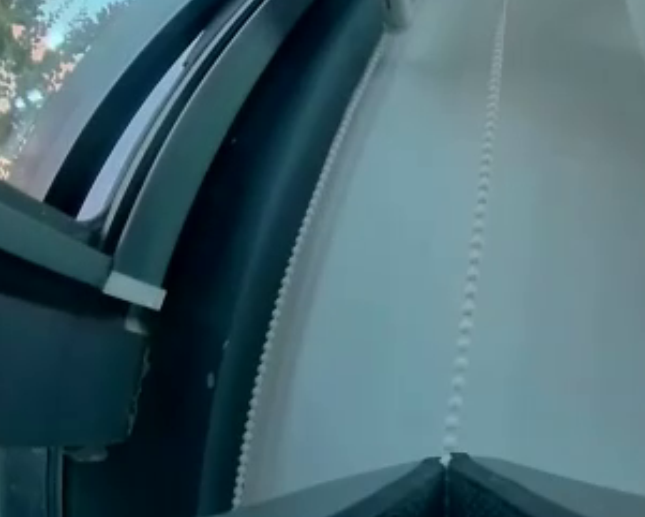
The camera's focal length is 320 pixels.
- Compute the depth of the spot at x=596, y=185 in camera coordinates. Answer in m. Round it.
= 0.14
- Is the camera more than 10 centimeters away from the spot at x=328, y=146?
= yes
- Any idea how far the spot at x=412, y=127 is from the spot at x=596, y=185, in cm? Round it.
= 12
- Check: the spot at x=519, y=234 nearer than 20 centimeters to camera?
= yes
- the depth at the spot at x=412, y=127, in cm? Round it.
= 21
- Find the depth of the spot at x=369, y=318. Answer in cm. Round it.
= 17
